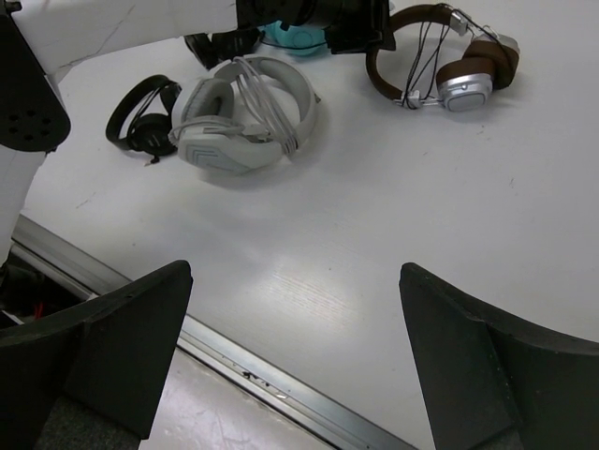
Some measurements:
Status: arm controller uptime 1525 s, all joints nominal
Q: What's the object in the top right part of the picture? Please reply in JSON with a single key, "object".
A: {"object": "headphones"}
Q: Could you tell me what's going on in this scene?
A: Several pairs of headphones in different colours are lying on a pale tabletop, mostly toward the far side. Two dark gripper fingers reach in from the bottom corners, and parts of a white and black robot arm show at the upper left. A metal strip runs diagonally along the lower left.
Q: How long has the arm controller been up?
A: 1525 seconds
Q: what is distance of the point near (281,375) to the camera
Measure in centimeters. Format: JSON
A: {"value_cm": 44.0}
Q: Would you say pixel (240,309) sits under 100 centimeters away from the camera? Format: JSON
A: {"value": true}
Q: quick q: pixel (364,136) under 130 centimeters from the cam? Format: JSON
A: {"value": true}
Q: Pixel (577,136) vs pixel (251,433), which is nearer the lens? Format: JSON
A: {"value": "pixel (251,433)"}
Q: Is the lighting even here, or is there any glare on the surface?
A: The light is fairly dim and cool, with a soft patch of glare near the middle of the white surface.
